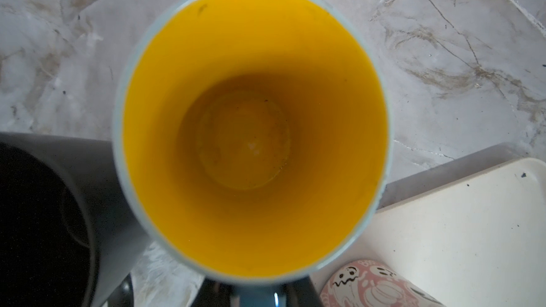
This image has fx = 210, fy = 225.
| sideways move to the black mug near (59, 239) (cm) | left by 13 |
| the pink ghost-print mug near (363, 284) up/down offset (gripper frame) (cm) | down by 7 |
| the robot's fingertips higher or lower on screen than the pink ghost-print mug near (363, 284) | higher |
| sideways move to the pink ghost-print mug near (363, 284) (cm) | right by 8 |
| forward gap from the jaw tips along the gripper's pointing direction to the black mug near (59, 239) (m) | 0.04 |
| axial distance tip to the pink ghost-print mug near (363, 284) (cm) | 3 |
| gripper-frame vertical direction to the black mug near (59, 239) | down |
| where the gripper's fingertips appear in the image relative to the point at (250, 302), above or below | above |
